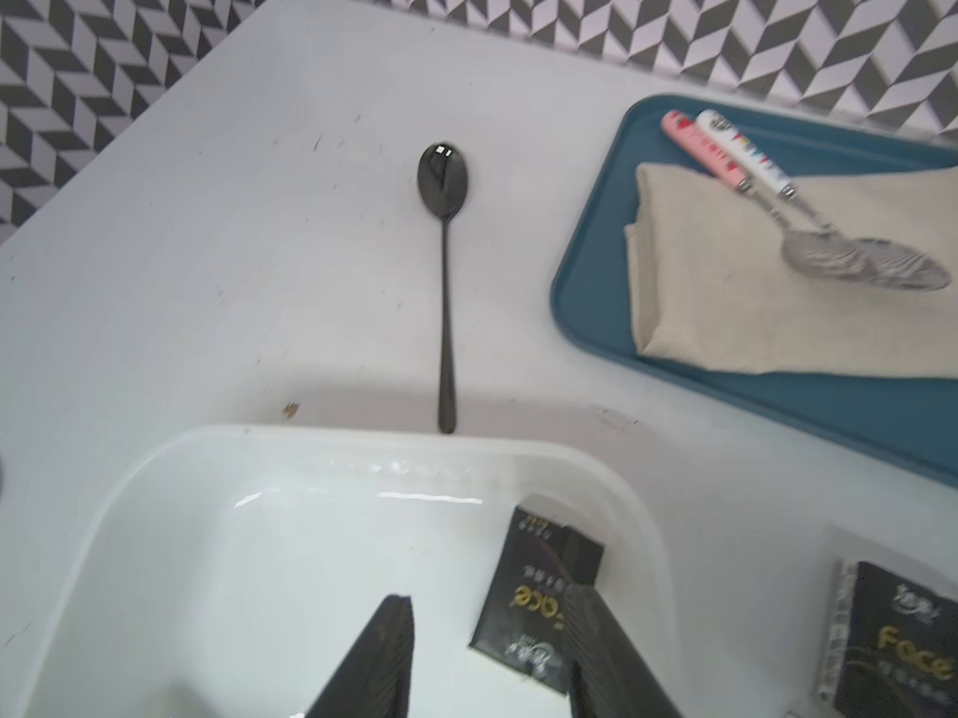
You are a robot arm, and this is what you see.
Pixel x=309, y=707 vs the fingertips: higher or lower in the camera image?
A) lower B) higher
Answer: A) lower
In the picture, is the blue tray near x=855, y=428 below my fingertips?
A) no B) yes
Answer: A) no
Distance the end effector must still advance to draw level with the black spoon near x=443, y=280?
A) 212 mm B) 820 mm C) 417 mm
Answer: A) 212 mm
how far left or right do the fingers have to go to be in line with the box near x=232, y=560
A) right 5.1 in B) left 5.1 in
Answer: B) left 5.1 in
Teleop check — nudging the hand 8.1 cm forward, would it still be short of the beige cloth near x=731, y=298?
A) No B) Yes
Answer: B) Yes
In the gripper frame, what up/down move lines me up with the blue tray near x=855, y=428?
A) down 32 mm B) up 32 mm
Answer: A) down 32 mm
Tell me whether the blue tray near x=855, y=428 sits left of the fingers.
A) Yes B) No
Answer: B) No
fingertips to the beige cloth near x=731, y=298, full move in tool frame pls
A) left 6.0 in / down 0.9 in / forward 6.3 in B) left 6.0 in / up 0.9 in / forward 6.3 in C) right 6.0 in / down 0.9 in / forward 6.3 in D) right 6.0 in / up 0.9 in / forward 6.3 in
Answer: D) right 6.0 in / up 0.9 in / forward 6.3 in
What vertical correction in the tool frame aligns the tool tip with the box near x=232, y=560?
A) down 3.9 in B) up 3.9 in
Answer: A) down 3.9 in
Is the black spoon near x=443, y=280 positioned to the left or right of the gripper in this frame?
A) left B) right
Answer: A) left
